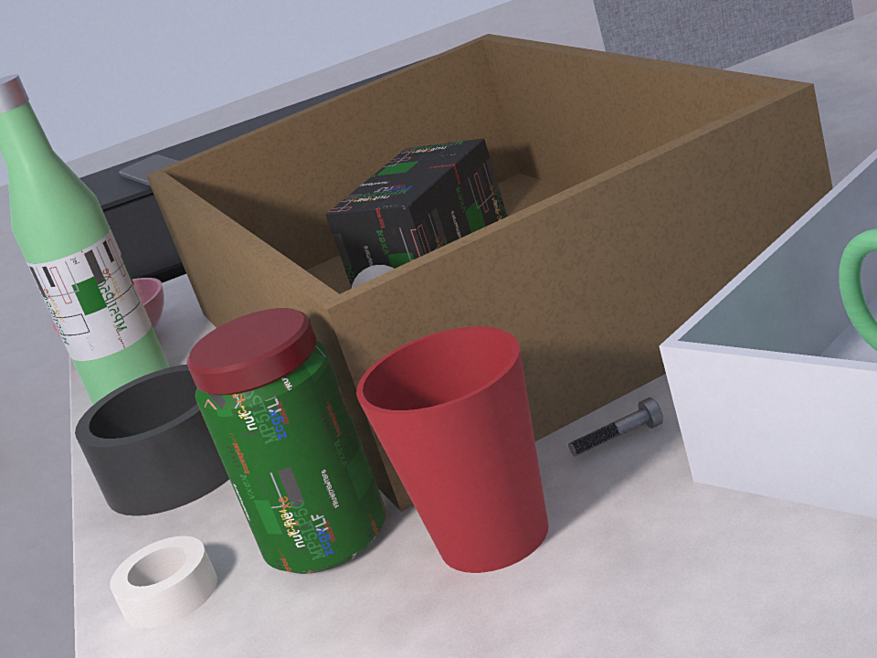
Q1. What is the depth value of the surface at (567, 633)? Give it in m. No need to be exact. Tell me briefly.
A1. The surface at (567, 633) appears at a camera distance of 0.55 m.

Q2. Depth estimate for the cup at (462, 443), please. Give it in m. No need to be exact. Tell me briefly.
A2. The distance between the lens and the cup at (462, 443) is 0.57 m.

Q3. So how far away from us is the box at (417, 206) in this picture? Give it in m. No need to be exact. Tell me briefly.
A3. From where the picture was taken, the box at (417, 206) is about 0.91 m away.

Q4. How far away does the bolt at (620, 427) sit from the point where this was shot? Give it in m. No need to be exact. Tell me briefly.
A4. Along the camera's viewing axis, the bolt at (620, 427) is 0.67 m out.

